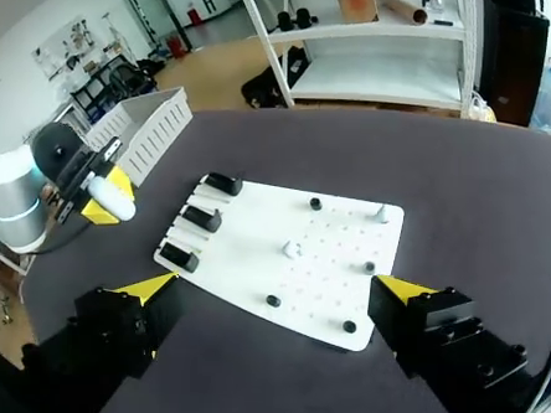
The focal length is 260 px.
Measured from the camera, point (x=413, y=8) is 82.9 cm away.
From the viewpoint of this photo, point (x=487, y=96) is 106.6 cm away.
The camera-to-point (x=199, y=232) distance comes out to 34.8 cm.
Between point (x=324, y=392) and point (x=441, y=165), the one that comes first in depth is point (x=324, y=392).
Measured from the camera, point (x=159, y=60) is 409.6 cm away.
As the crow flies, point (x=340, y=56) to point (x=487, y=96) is 110.2 cm.
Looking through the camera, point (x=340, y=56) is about 169.1 cm away.
